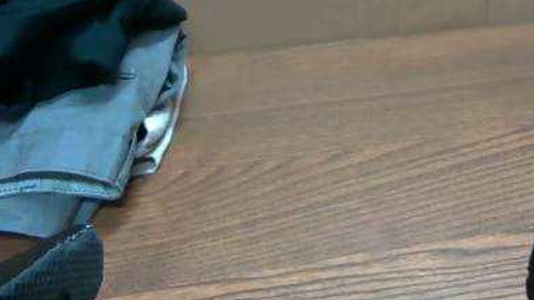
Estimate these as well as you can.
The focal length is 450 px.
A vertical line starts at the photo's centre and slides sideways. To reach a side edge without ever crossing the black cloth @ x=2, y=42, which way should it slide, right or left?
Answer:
right
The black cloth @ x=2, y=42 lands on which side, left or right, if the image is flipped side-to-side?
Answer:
right
